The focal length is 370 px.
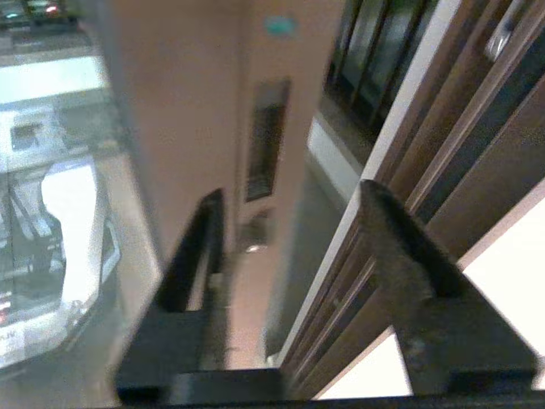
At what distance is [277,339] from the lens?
3.315 ft

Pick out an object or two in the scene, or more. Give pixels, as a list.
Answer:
- small lock [253,236]

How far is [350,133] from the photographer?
1.09 meters

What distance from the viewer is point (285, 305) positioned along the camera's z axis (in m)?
1.04

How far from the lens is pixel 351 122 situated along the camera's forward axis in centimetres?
111.1

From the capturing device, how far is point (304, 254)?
1134 mm
